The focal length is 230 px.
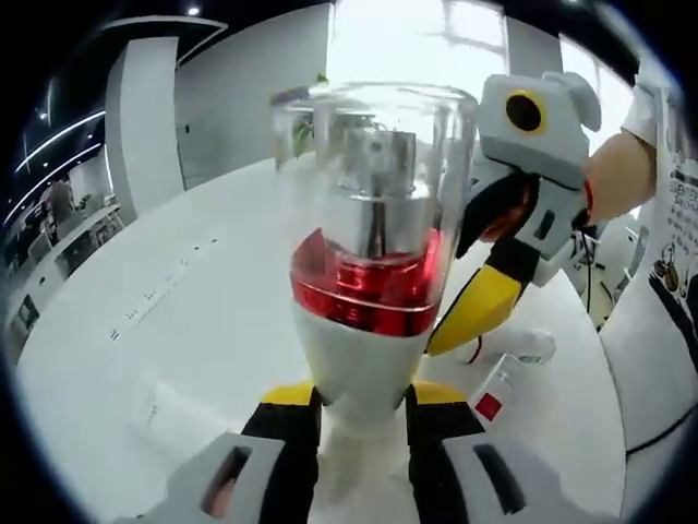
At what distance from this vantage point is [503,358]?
14.1 centimetres

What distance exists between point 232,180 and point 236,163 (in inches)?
74.36

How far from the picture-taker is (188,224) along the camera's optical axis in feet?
1.32

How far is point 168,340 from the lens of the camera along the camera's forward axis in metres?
0.17

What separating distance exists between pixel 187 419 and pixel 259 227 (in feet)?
1.06

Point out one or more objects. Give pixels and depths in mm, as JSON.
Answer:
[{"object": "small white tube", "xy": [507, 377], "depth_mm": 125}, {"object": "white bottle", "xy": [366, 355], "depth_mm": 69}, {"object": "white table", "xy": [187, 326], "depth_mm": 188}]

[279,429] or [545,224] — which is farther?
[545,224]

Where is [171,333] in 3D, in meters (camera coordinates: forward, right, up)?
(0.178, -0.199, -0.063)

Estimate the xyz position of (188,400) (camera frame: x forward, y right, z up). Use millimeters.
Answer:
(128, -140, -103)

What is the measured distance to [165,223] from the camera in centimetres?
42.7

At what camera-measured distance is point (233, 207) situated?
458 mm

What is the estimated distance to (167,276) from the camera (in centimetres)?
25.3

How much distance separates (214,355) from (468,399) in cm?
21.6

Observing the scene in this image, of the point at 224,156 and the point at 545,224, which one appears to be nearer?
the point at 545,224

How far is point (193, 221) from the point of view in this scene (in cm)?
41.3

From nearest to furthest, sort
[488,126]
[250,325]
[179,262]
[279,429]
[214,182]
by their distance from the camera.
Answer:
[279,429], [488,126], [250,325], [179,262], [214,182]

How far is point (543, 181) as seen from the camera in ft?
0.33

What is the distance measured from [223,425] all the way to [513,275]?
7.99 inches
